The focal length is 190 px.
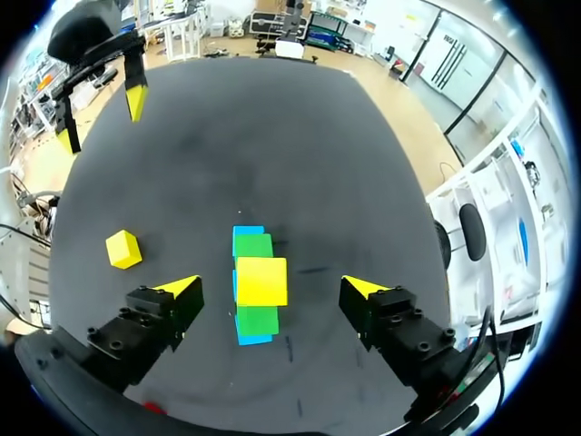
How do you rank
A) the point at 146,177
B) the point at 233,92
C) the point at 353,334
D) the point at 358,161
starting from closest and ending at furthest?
the point at 353,334, the point at 146,177, the point at 358,161, the point at 233,92

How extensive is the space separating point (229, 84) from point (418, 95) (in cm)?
410.7

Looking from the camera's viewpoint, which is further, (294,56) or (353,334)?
(294,56)

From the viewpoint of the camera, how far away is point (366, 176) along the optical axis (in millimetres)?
274

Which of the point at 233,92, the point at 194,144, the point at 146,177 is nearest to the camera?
the point at 146,177

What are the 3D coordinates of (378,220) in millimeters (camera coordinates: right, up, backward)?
(140, -11, -246)

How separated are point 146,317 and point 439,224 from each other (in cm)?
118.7

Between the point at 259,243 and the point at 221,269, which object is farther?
the point at 221,269

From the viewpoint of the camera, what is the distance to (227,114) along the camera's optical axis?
0.923ft

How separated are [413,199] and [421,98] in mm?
3976

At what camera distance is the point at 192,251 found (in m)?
0.19

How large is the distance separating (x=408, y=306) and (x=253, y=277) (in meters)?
0.09

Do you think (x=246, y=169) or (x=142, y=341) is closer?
(x=142, y=341)

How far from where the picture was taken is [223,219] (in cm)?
21.2

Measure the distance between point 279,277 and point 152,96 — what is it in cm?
42.6

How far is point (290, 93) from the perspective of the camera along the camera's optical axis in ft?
1.10

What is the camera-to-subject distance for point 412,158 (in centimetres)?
157.2

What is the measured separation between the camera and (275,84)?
34.3 centimetres

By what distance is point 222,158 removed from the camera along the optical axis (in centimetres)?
24.5

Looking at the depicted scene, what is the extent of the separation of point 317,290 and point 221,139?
23.9cm

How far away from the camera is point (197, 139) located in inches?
9.92

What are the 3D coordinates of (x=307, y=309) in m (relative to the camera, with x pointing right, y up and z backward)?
(0.031, -0.104, -0.187)

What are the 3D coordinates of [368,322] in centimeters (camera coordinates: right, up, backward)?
(4.1, -5.0, -7.0)
